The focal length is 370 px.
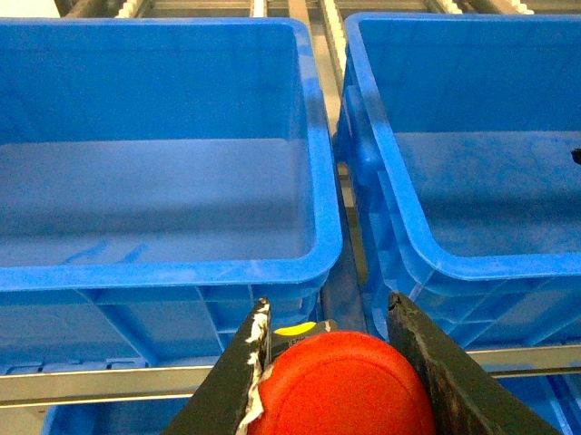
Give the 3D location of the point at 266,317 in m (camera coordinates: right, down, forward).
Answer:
(-0.007, 0.021, 0.084)

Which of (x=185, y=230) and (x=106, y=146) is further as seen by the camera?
(x=106, y=146)

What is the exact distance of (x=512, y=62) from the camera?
437 millimetres

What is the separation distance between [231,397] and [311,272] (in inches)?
5.24

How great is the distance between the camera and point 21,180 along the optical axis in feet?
1.48

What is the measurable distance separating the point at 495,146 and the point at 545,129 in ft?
0.29

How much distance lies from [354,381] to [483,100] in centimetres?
51.2

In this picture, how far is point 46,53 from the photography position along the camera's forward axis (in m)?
0.40

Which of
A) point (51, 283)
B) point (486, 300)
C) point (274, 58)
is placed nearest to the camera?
point (51, 283)

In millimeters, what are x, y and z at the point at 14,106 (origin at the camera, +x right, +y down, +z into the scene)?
(-345, -148, 445)

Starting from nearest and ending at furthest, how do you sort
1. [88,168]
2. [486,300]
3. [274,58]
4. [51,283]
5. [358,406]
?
[358,406] → [51,283] → [486,300] → [274,58] → [88,168]

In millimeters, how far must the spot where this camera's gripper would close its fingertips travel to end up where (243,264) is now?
103

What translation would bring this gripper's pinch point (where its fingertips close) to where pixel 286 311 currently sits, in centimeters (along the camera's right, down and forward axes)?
(-1.6, 3.2, 13.6)

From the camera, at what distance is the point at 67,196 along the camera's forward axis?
17.39 inches

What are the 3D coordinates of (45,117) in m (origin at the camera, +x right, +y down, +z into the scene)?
(-0.318, -0.139, 0.459)

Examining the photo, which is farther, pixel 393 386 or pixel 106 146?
pixel 106 146

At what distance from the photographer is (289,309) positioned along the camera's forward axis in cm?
23.5

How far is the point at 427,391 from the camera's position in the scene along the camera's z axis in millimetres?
76

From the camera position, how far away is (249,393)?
2.56 inches

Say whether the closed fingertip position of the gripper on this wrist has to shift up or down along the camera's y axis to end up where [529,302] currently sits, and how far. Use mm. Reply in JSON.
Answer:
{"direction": "down", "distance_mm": 28}

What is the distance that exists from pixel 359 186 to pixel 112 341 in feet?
0.77

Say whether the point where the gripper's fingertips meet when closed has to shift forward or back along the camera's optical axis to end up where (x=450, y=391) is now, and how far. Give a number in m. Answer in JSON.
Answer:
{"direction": "back", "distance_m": 0.033}

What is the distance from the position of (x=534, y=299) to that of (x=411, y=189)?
0.11m

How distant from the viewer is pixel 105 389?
0.33m

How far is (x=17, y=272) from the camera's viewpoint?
0.617ft

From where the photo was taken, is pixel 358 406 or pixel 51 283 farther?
pixel 51 283

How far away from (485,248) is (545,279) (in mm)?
215
